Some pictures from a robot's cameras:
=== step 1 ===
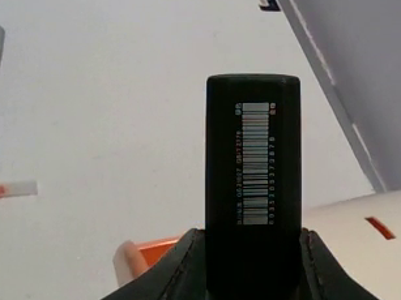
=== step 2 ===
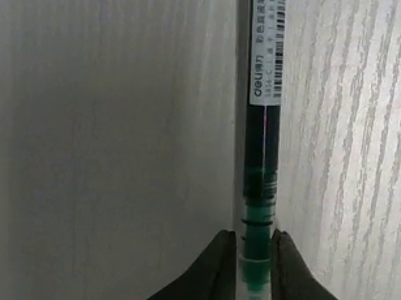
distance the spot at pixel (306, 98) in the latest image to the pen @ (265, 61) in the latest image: 0.018 meters.
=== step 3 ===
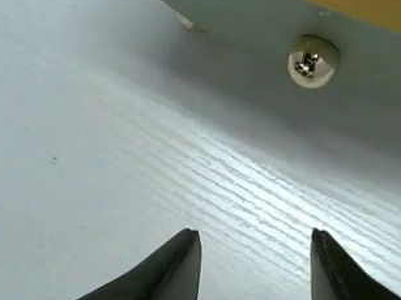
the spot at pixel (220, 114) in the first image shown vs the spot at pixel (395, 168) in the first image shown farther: The spot at pixel (395, 168) in the first image shown.
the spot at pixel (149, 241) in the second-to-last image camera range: 0.155 meters.
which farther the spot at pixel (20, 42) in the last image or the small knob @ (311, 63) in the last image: The spot at pixel (20, 42) in the last image.
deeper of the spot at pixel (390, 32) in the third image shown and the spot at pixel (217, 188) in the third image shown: The spot at pixel (217, 188) in the third image shown.
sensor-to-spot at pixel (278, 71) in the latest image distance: 0.283 meters.
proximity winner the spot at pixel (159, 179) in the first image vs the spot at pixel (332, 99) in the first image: The spot at pixel (159, 179) in the first image.
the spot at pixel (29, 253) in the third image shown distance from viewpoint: 0.278 meters.
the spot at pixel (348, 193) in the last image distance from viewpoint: 0.255 meters.
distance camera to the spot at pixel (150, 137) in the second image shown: 0.151 meters.
